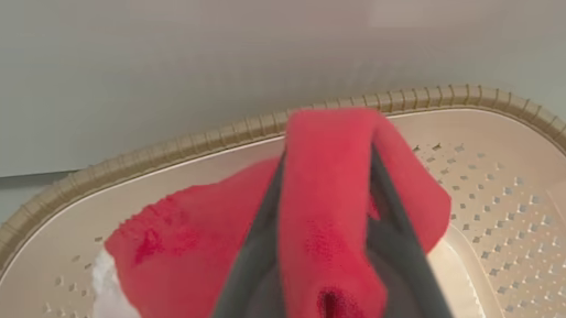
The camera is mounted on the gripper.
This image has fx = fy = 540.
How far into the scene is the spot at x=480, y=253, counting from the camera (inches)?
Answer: 12.2 inches
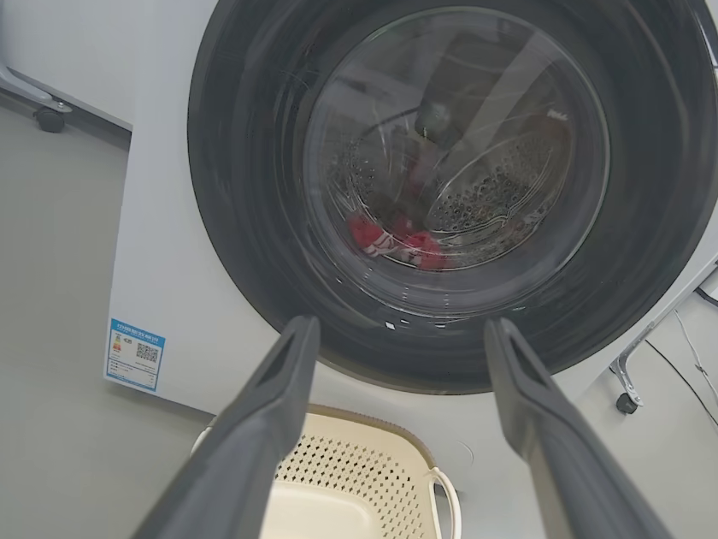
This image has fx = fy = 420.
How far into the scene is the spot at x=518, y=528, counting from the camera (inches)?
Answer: 24.4 inches
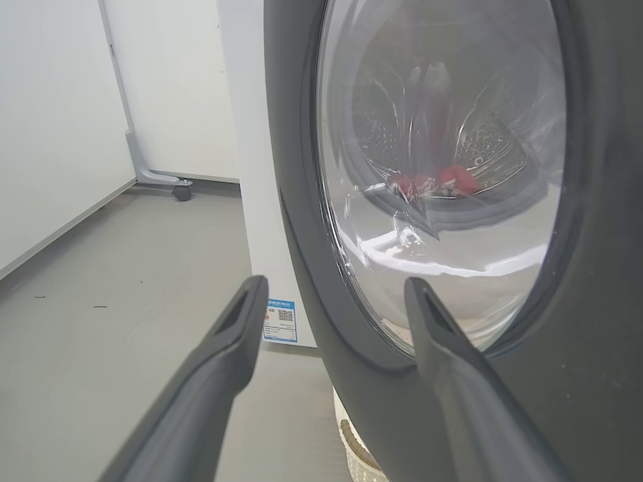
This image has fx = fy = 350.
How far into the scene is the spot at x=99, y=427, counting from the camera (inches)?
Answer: 20.1 inches
